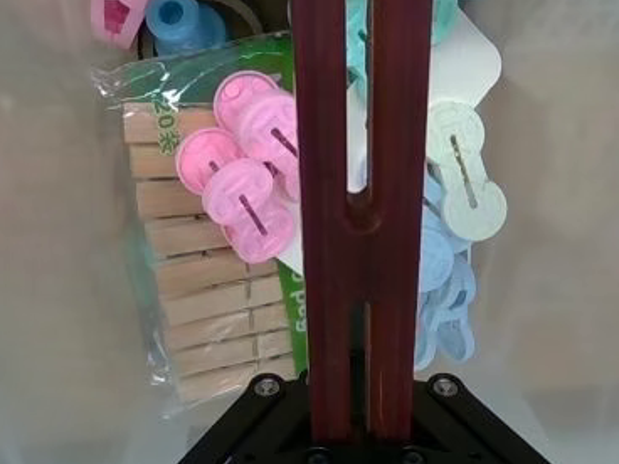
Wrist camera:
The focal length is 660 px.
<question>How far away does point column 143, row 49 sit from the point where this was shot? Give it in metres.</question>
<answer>0.243 metres</answer>
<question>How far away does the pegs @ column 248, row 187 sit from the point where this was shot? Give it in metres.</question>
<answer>0.227 metres</answer>
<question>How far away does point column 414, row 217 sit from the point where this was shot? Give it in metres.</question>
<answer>0.109 metres</answer>
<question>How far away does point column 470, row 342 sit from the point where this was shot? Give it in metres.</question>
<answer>0.298 metres</answer>
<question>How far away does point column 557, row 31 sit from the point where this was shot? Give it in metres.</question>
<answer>0.266 metres</answer>
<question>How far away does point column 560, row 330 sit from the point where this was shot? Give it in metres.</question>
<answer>0.341 metres</answer>
